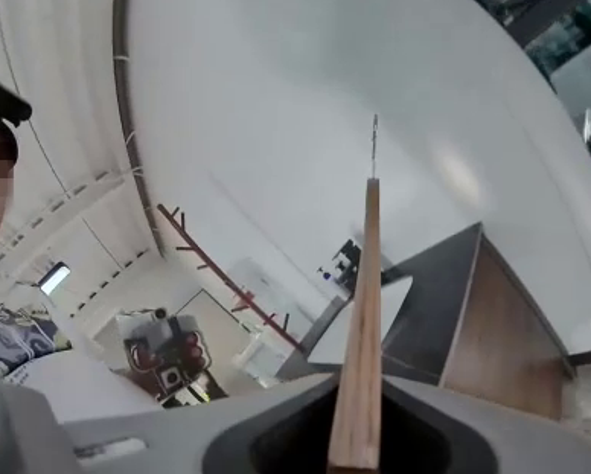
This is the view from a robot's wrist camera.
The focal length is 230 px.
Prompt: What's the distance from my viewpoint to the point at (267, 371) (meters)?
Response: 1.875 m

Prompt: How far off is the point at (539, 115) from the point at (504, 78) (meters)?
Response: 0.101 m

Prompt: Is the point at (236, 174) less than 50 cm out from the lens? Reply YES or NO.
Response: NO

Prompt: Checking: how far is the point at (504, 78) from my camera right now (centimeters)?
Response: 28.0 cm

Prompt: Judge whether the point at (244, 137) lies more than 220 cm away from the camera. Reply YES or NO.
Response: NO

